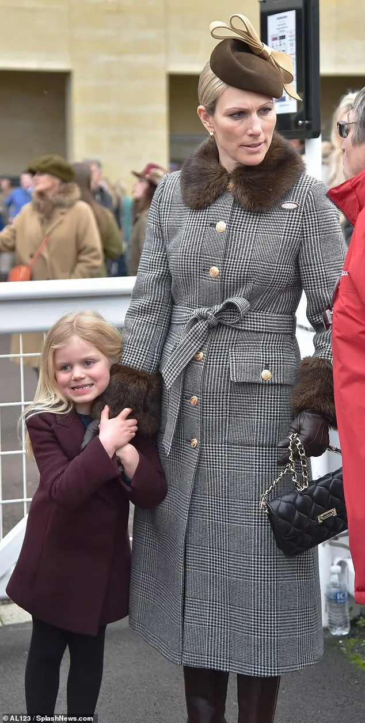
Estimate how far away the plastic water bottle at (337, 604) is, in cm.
362.5
